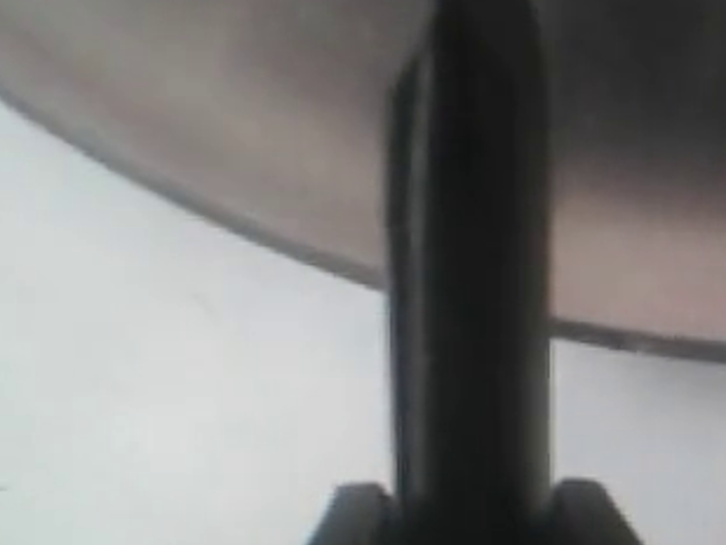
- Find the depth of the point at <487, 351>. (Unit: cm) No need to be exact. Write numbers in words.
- ten centimetres
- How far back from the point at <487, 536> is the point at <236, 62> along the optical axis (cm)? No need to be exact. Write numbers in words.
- three centimetres
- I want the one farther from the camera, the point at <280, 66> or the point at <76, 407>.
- the point at <76, 407>
